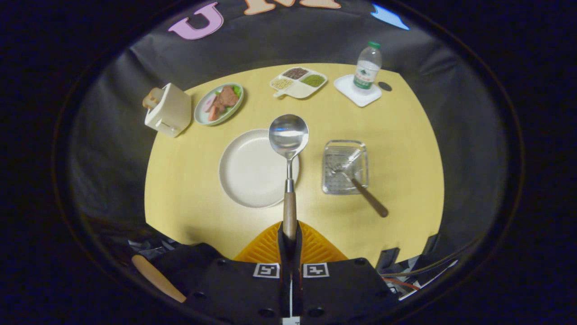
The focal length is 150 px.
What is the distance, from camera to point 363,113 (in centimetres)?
35.7

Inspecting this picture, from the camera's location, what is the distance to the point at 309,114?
0.379 meters

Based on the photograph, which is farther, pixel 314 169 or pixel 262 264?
pixel 314 169

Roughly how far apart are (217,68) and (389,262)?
1.073 metres

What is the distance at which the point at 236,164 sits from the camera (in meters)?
0.370

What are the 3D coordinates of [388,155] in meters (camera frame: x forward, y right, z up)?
(0.320, 0.250, 0.039)

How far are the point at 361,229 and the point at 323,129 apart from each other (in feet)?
0.971

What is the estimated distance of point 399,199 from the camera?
286mm

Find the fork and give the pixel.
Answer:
(360,189)

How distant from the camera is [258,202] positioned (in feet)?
1.077

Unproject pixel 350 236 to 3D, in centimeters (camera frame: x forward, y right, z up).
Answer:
(28.4, 13.6, -17.7)

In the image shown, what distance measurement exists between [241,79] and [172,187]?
1.783ft

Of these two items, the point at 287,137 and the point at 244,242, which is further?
the point at 244,242

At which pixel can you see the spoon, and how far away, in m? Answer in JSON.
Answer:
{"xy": [288, 153], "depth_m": 0.159}

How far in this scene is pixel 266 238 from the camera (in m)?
0.108

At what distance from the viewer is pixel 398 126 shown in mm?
334

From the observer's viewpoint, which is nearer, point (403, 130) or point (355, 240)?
point (355, 240)

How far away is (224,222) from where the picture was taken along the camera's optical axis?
337 millimetres

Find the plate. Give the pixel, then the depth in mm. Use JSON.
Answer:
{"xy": [248, 176], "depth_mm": 358}

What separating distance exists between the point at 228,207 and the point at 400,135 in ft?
1.724
